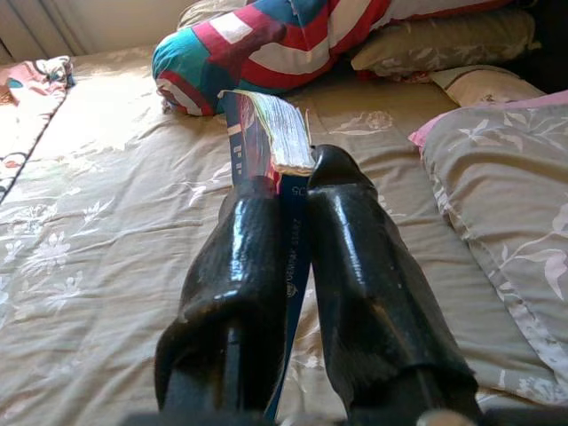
Between the spot at pixel (x=493, y=161) and the spot at pixel (x=405, y=40), the one closer to the camera is the spot at pixel (x=493, y=161).
Between the spot at pixel (x=488, y=370) and the spot at pixel (x=377, y=33), the one closer to the camera is the spot at pixel (x=488, y=370).
Between the spot at pixel (x=533, y=89) and the spot at pixel (x=230, y=115), the one closer to the camera is the spot at pixel (x=230, y=115).
Measured from the camera, the spot at pixel (x=6, y=332) is 48 cm away.
